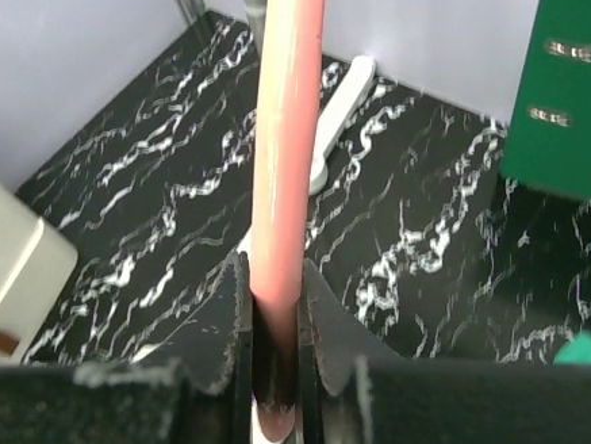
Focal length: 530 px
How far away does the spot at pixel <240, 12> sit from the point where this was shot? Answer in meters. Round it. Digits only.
0.81
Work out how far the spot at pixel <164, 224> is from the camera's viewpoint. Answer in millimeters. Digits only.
656
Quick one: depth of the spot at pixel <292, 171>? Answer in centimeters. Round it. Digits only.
10
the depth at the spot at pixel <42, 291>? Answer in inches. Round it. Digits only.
24
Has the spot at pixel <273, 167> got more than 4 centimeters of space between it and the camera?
yep
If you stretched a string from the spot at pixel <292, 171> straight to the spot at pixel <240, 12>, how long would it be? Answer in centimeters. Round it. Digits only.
78
